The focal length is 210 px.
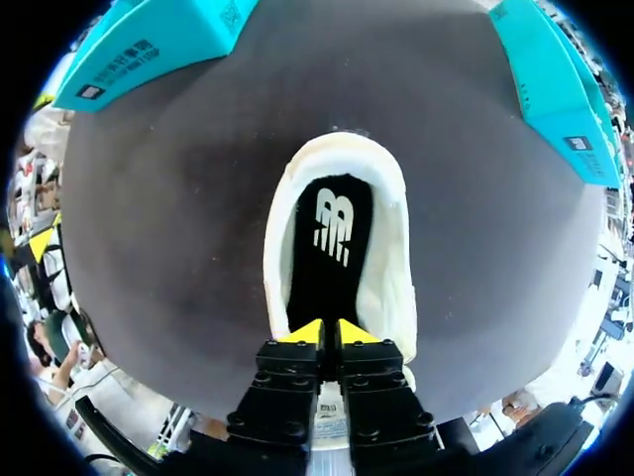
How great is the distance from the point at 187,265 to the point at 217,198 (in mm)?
90

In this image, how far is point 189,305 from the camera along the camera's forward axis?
0.22 meters

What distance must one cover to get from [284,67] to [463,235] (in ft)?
0.89

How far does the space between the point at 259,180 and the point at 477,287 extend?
29.0 centimetres

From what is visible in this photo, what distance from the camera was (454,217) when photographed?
20.0 cm

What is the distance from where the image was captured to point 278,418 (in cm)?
4.6

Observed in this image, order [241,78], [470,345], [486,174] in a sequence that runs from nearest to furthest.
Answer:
[241,78], [486,174], [470,345]

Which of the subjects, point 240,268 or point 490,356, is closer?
point 240,268

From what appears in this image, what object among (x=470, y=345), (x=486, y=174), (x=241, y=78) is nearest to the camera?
(x=241, y=78)

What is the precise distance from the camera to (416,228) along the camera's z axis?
0.662 feet

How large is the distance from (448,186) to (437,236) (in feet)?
0.18

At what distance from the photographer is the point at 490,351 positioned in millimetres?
256

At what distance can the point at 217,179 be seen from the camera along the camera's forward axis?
0.602 ft

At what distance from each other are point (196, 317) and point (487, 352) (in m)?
0.47

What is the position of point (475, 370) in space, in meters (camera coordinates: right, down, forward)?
(0.270, 0.236, 0.265)

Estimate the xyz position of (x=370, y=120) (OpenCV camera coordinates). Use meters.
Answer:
(0.039, -0.121, 0.176)

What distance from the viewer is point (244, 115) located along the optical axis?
6.67 inches

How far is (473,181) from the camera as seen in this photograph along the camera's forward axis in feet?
0.63

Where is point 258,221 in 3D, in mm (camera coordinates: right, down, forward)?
(-72, -22, 195)

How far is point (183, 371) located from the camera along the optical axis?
0.812 ft

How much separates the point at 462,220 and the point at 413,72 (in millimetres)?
179

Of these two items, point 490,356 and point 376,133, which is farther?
point 490,356
